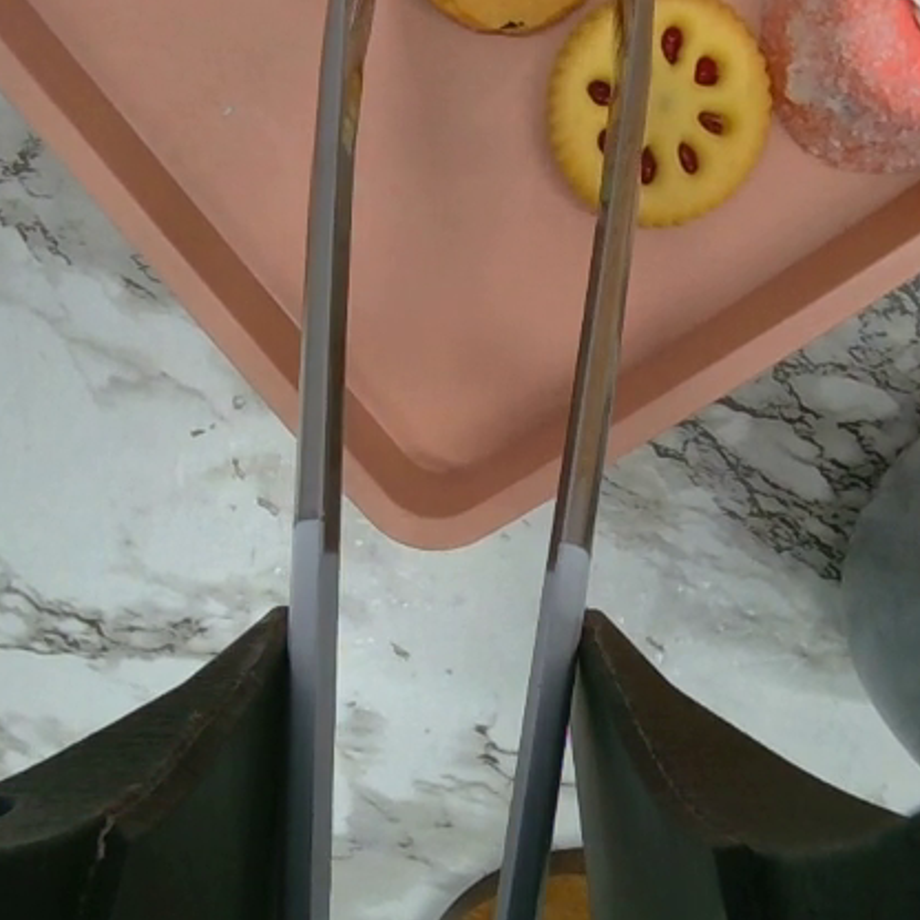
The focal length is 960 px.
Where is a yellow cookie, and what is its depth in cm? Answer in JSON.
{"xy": [706, 120], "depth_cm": 19.5}
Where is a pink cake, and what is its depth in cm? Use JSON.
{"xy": [887, 102], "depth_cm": 17.3}
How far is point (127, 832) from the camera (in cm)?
7.0
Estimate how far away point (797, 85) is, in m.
0.184
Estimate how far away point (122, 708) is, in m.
0.276
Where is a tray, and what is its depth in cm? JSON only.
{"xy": [153, 63], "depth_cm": 20.2}
